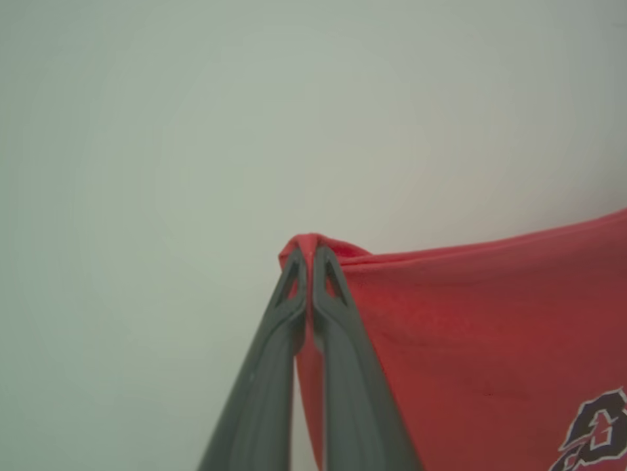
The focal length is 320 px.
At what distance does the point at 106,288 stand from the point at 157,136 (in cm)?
16.1

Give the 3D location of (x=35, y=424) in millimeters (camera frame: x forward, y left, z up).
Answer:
(210, 201, -136)

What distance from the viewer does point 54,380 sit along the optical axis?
0.698 feet

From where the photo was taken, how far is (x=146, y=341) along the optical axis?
0.229 m

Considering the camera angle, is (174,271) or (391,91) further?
(391,91)

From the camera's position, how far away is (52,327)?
0.212 meters

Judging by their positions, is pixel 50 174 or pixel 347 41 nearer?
pixel 50 174

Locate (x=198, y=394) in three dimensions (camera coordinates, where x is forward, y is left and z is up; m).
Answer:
(0.244, 0.091, -0.126)

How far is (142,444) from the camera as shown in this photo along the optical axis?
0.233 meters

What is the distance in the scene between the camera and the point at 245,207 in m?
0.318

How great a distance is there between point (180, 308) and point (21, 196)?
0.209 m

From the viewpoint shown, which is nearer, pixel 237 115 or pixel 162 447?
pixel 162 447

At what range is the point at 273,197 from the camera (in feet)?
1.083

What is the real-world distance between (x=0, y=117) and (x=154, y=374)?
0.301 m

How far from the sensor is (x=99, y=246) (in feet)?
0.952

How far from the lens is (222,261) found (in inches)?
10.16

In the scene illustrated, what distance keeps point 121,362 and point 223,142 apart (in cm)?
22.2
